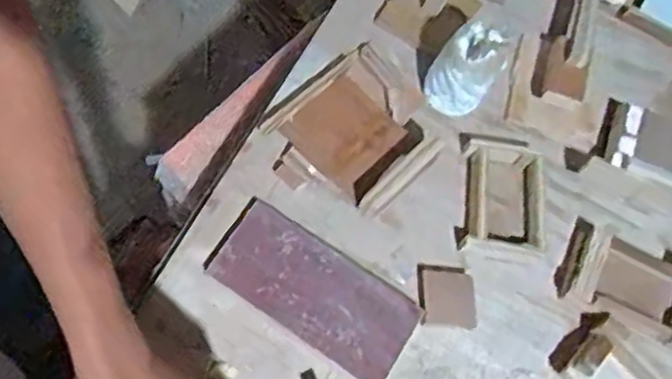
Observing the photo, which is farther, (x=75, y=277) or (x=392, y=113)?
(x=392, y=113)

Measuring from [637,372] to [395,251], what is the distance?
0.774 feet

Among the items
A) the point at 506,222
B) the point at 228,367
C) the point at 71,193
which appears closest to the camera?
the point at 71,193

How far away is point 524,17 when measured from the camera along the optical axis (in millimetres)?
813

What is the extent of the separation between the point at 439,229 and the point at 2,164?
45.6 cm

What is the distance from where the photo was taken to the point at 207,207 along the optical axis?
0.677 meters

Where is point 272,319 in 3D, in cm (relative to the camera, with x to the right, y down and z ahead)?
(-6.3, 12.3, 64.3)

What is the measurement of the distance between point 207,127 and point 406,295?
0.321 meters

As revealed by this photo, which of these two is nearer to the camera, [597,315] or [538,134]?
[597,315]

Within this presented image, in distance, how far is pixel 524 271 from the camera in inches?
27.41

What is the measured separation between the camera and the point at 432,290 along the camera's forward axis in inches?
26.82

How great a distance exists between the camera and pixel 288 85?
2.509 feet

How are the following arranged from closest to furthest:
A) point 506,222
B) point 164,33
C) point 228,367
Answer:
point 228,367
point 506,222
point 164,33

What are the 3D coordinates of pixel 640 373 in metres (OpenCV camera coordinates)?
(0.270, 0.164, 0.662)

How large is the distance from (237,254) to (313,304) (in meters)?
0.086

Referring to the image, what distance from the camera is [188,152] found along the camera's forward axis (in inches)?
31.89

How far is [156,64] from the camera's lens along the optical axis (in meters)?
1.680

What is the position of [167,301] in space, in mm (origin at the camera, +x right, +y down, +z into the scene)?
(-166, 109, 643)

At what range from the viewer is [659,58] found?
2.719ft

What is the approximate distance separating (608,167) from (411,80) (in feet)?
0.723

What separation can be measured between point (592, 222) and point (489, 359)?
0.189 m

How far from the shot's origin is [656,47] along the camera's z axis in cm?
82.3

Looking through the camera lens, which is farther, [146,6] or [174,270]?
[146,6]
